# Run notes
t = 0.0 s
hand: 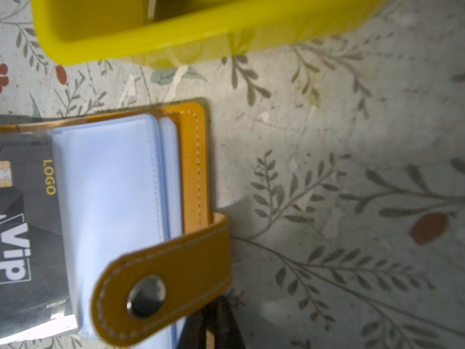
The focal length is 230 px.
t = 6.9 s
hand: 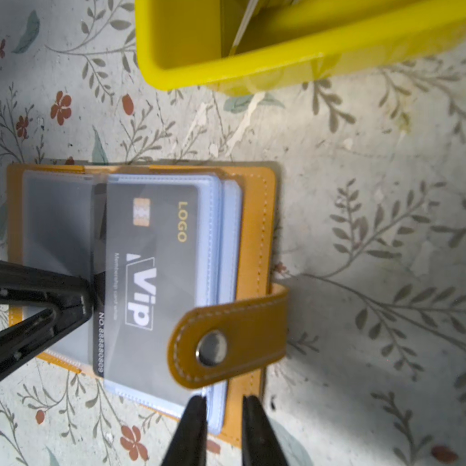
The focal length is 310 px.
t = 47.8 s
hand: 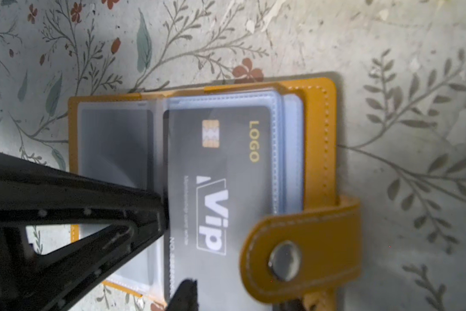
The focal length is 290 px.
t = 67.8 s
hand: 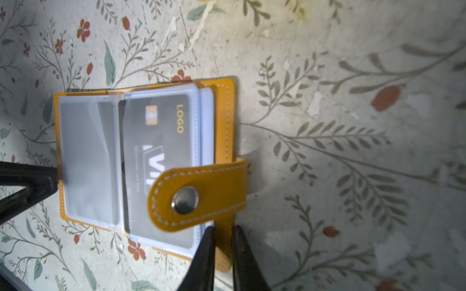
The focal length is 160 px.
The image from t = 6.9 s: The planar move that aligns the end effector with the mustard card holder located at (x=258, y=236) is 14 mm to the right and 37 mm up.
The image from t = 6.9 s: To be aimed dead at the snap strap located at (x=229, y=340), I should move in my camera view up.
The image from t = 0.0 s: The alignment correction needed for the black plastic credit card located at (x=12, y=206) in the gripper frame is 92 mm to the left and 28 mm up.
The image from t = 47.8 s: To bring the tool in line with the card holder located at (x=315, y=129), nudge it right.
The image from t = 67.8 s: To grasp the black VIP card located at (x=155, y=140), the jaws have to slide left.
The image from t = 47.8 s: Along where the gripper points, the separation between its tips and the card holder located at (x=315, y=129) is 34 mm.
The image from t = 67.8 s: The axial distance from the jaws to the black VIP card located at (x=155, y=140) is 28 mm.
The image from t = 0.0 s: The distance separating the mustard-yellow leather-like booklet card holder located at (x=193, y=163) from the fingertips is 57 mm.
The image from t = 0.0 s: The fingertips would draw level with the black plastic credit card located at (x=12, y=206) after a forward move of 30 mm.
